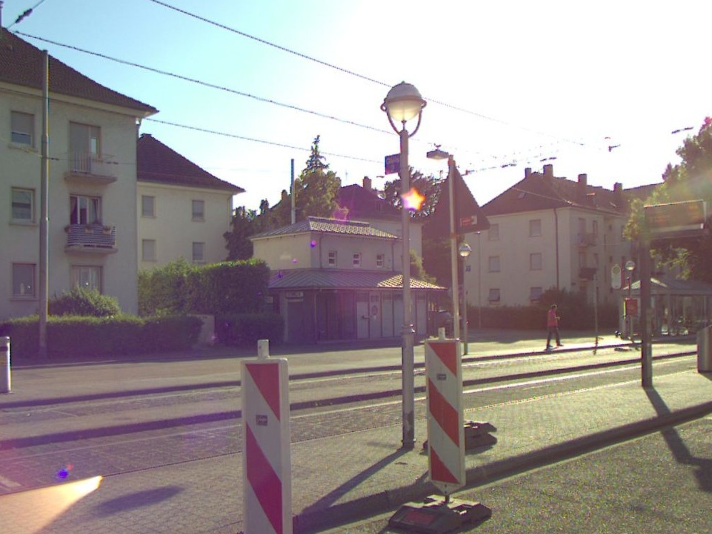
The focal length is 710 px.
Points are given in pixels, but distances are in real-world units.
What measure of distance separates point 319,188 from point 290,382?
49.3m

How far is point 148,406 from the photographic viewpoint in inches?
418

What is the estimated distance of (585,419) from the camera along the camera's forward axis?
934cm

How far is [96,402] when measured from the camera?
11805 mm

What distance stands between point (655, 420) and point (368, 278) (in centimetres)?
2666

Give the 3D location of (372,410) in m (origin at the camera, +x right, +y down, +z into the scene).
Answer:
(0.23, 2.13, 11.08)

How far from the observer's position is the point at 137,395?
13096 millimetres

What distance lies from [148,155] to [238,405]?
4164 cm

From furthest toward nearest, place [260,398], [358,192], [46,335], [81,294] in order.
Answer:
[358,192], [81,294], [46,335], [260,398]

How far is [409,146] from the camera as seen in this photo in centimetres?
778

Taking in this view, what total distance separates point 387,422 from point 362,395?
9.40 ft

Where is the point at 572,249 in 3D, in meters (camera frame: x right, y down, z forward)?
(17.99, -1.34, 64.16)

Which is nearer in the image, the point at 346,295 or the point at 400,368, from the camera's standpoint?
the point at 400,368

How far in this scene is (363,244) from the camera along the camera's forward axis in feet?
127

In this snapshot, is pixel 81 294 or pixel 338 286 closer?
pixel 81 294

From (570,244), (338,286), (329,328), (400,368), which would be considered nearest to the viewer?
(400,368)

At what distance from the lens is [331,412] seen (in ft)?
35.2

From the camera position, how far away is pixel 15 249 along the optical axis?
1018 inches

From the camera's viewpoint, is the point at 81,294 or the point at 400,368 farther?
the point at 81,294

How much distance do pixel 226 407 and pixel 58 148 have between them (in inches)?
822

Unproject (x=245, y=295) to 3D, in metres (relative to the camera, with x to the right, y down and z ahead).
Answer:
(-4.90, 1.21, 30.83)

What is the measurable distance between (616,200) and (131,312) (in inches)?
2291

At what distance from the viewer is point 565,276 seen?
64455 millimetres
